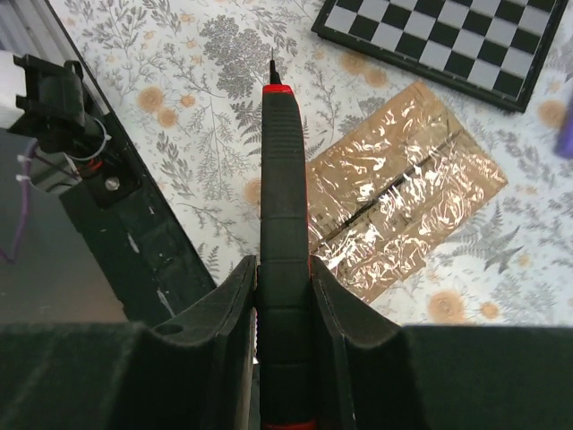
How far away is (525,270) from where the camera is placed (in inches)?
17.91

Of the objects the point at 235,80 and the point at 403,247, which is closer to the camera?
the point at 403,247

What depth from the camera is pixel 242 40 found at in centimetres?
52.8

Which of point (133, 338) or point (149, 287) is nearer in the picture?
point (133, 338)

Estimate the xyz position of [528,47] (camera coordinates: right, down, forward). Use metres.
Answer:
(0.338, -0.240, 0.485)

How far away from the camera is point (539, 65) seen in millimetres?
481

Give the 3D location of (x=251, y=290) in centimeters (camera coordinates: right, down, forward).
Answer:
(-1.1, 2.2, 11.0)

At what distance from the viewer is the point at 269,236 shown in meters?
0.117

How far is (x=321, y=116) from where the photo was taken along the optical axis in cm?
50.1

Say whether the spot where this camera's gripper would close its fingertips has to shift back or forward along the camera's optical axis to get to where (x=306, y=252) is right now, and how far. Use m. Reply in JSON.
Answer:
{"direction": "back", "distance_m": 0.033}

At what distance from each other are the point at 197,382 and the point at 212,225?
1.438 feet

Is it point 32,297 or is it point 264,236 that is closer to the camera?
point 264,236

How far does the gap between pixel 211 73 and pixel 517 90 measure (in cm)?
43.2

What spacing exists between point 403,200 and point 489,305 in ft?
0.950

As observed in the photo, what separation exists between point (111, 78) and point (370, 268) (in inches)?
19.36

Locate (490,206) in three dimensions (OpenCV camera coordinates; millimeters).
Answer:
(274, -17, 471)

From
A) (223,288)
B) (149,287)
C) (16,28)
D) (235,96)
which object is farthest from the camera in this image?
(16,28)

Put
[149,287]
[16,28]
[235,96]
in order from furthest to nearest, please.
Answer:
[16,28] → [235,96] → [149,287]

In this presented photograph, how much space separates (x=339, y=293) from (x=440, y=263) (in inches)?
16.03

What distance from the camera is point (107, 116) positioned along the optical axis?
1.701 feet

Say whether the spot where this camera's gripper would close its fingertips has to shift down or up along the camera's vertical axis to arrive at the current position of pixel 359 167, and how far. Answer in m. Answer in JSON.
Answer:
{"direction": "up", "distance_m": 0.057}

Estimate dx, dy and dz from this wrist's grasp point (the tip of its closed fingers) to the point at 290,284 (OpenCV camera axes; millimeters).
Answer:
(3, 1, -39)

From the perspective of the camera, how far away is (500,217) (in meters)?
0.467

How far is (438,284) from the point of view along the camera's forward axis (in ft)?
1.497

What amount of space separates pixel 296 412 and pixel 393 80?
505mm

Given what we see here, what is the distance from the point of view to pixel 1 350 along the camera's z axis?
0.033 metres

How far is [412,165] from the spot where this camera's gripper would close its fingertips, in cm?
15.9
